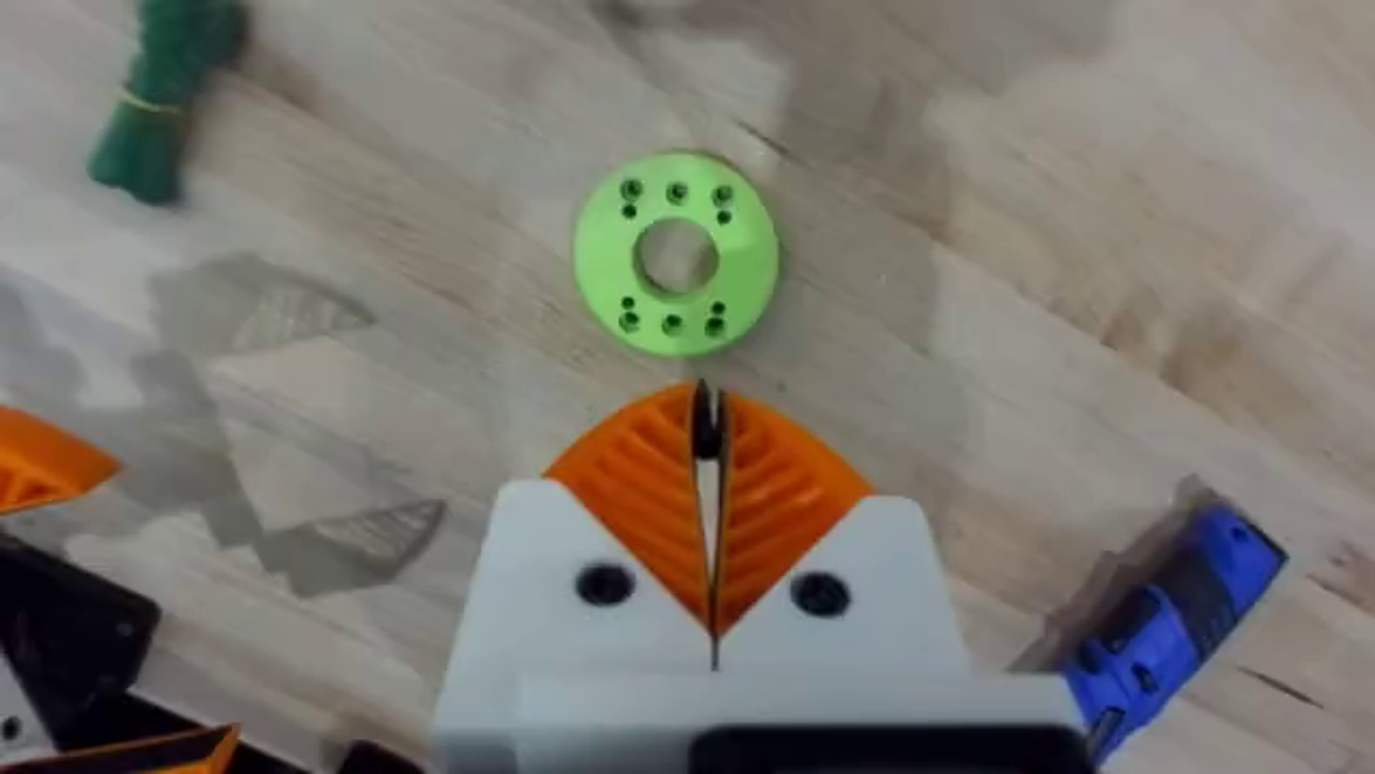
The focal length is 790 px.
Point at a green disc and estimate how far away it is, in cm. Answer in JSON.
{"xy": [677, 250], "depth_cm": 35.8}
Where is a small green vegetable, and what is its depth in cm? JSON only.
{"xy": [157, 82], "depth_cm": 31.8}
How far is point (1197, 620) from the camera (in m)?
0.381
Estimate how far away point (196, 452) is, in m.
0.407
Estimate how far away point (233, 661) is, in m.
0.459
